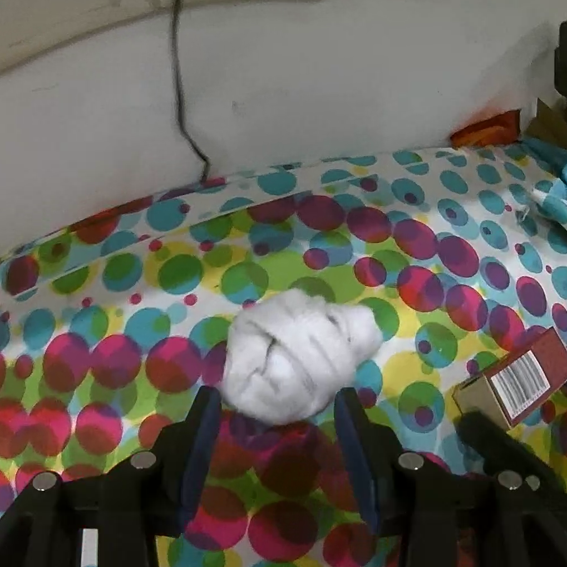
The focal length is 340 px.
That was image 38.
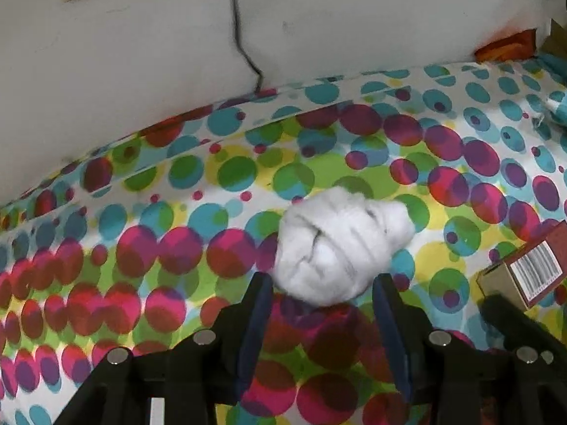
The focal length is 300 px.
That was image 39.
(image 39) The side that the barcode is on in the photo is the right.
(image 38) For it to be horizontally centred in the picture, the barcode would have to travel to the left.
